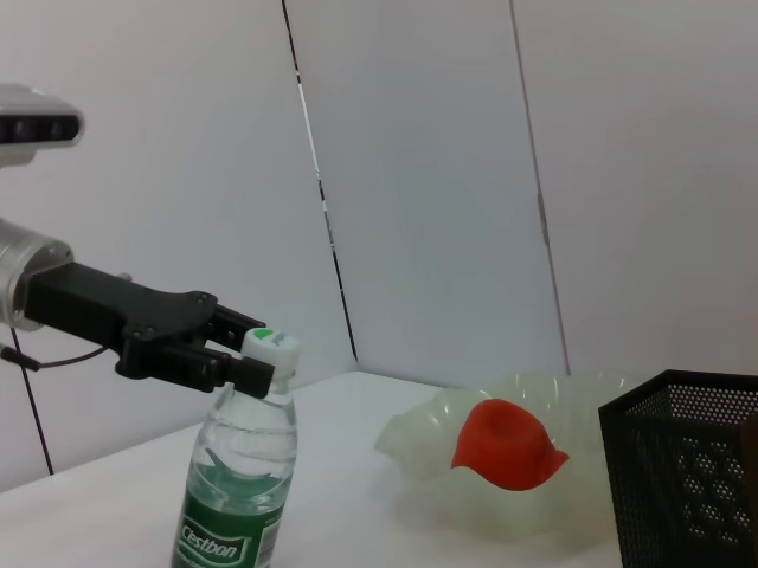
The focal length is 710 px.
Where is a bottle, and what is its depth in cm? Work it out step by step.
Location: (236, 492)
Edge pixels: (195, 442), (294, 462)
Apparent size = √((294 − 195)² + (462 − 442)²) = 101 px
Real size ≈ 5.7 cm
Depth = focal length × real size / apparent size = 710 × 5.7 / 101 = 40.1 cm
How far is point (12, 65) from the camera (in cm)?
76.0
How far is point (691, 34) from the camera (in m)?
0.501
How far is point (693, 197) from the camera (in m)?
0.528
